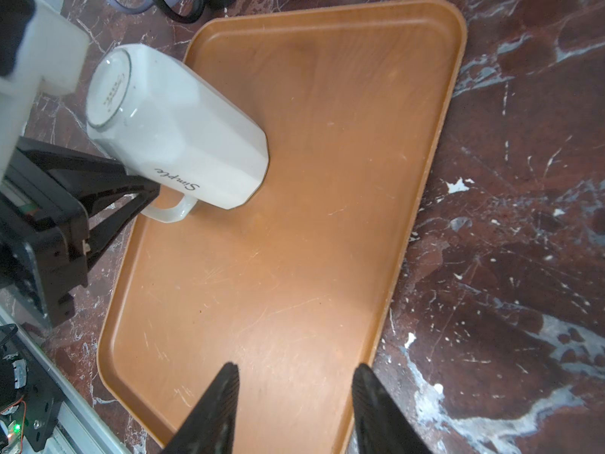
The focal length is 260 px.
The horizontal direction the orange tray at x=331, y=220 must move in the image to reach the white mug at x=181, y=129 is left.
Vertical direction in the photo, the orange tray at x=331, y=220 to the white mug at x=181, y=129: up.
